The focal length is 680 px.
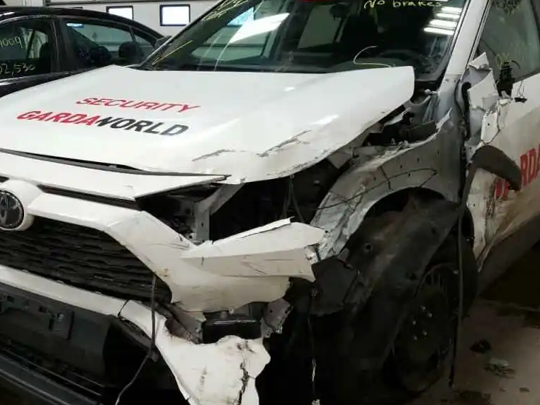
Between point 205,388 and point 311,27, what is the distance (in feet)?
6.22

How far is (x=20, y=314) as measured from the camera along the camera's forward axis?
2020 millimetres

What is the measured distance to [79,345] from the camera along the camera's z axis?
1.86 m

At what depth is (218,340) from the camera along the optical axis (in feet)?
5.79

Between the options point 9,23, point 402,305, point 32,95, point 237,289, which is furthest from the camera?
point 9,23

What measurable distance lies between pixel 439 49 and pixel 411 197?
0.67 metres

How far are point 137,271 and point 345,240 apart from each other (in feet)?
1.96

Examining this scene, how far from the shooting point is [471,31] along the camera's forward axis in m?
2.68

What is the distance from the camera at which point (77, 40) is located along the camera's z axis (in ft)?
16.8

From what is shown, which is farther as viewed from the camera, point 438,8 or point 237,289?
point 438,8

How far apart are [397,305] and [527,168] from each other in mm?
1236

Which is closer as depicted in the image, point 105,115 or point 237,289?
point 237,289

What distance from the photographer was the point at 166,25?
988 cm

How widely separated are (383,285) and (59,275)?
0.96 metres

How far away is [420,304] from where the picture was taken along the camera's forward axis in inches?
90.9

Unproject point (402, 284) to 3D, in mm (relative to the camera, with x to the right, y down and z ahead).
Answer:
(402, 251, 2069)

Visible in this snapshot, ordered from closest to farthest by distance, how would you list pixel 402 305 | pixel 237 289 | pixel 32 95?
pixel 237 289 < pixel 402 305 < pixel 32 95

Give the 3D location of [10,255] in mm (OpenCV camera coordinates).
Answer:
(-810, 167, 2107)

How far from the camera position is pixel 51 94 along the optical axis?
8.22 feet

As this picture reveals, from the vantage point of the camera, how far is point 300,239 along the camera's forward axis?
1.77 meters

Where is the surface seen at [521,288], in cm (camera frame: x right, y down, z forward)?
(139, 48, 378)

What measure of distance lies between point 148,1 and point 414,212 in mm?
8548
